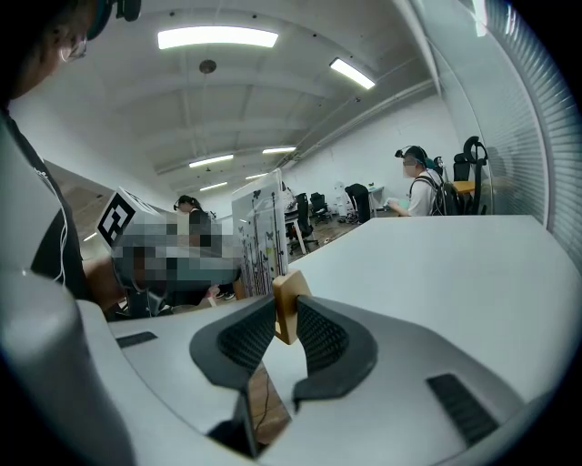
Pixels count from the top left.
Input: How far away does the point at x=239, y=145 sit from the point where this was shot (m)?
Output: 4.42
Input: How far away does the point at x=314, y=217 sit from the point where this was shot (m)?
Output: 5.31
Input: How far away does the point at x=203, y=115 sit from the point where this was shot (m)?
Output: 2.46
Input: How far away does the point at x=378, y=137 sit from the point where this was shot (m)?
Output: 3.12
